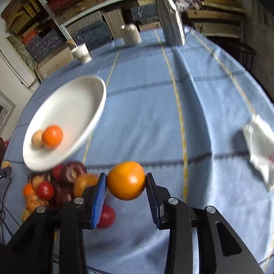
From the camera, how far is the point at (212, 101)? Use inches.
7.4
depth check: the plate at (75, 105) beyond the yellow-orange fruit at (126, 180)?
Yes.
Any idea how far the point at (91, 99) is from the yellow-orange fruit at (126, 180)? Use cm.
22.9
